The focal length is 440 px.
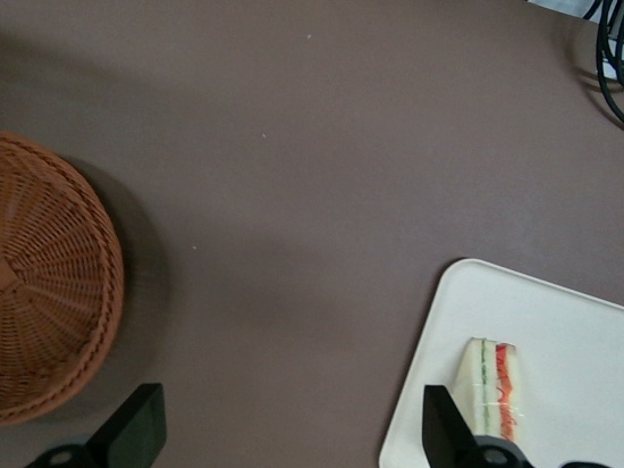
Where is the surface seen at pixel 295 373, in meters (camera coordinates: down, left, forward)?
(0.152, 0.018, 0.477)

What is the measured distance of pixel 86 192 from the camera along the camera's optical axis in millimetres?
428

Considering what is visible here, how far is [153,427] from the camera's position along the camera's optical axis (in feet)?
0.461

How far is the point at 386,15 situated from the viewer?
464 mm

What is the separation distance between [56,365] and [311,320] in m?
0.277

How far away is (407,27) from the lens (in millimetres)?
463

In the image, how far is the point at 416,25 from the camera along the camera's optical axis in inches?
18.20

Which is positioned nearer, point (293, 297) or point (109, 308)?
point (109, 308)

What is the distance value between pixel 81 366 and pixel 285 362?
0.661 ft

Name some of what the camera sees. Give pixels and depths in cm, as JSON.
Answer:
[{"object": "sandwich", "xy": [491, 386], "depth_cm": 42.2}, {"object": "basket", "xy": [20, 280], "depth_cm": 47.6}, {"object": "tray", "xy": [599, 348], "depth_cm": 45.3}]

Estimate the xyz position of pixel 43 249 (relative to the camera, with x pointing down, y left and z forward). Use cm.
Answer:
(1.7, 28.4, 47.5)

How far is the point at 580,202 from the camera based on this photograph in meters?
0.453

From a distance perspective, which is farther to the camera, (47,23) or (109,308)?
(47,23)

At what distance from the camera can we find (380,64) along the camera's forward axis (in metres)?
0.465

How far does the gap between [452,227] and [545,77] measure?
18.3cm

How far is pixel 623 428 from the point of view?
0.453 meters

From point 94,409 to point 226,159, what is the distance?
12.33 inches
